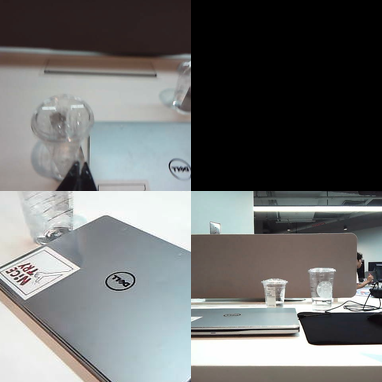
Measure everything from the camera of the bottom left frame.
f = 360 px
Give an estimate of the distance between the point at (122, 198) and the cup at (43, 197).
[A] 22.3 centimetres [B] 11.6 centimetres [C] 3.1 centimetres [D] 6.0 centimetres
[A]

Of the laptop at (136, 306) and the cup at (43, 197), which has the smaller depth?
[A] the cup [B] the laptop
[B]

Depth-wise, which is further back, the point at (121, 228) or the point at (49, 317)?
[A] the point at (121, 228) [B] the point at (49, 317)
[A]

Is the camera more than 18 centimetres away from the point at (189, 365)?
[A] Yes [B] No
[A]

How much farther away does the point at (122, 198) sit than the point at (114, 337)?
[A] 32.1 centimetres [B] 64.8 centimetres
[A]

